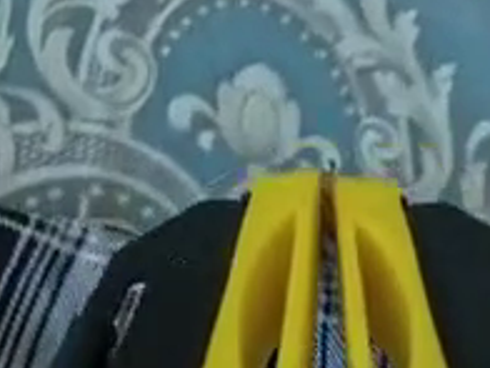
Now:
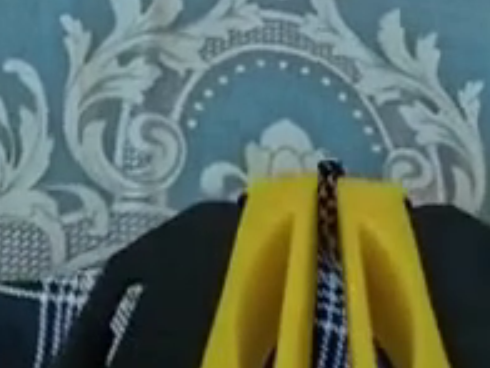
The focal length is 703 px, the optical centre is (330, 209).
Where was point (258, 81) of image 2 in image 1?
[238, 20]
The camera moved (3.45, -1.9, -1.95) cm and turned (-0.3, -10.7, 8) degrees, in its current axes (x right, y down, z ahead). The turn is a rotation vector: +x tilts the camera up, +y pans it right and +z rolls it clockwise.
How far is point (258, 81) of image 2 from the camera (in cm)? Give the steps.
Match in image 1: (238, 20)
Lens distortion: small
Without the rotation = (238, 20) rotated by (0.3, 10.7, -8) degrees = (344, 23)
Disparity in x = 344 − 258 = 86 px
Pixels from centre = 344 − 330 = 14 px
Depth = (focal length × move right − pixels from centre × move ahead) ÷ disparity = (703 × 3.45 − 14 × (-1.95)) ÷ 86 = (2425.35 − (-27.3)) ÷ 86 = 2452.65 ÷ 86 = 28.5 cm
